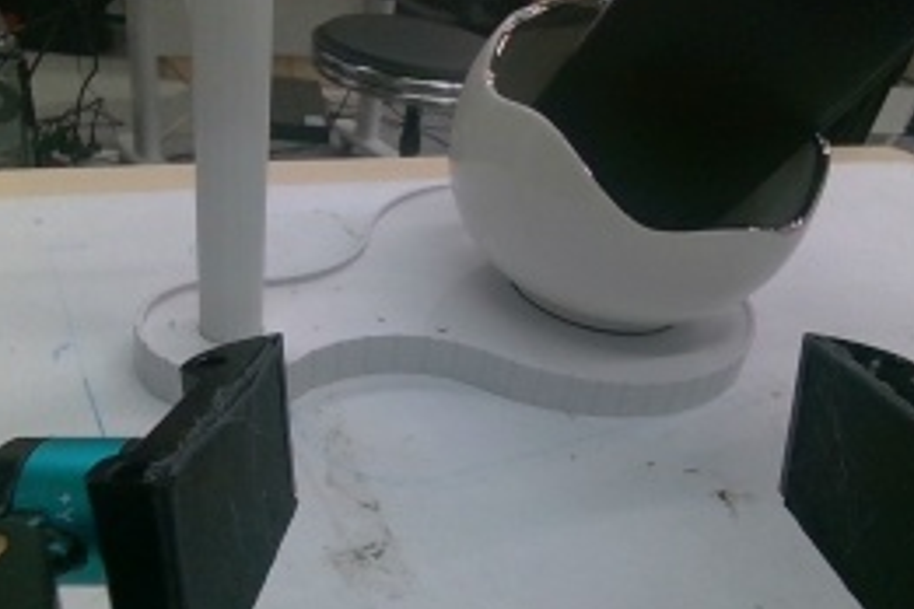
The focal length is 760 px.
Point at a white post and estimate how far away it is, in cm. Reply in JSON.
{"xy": [222, 316], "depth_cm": 24.0}
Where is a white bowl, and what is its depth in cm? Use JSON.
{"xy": [628, 278], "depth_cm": 25.2}
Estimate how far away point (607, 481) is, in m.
0.244
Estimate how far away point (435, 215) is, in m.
0.356
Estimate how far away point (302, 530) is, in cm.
20.4
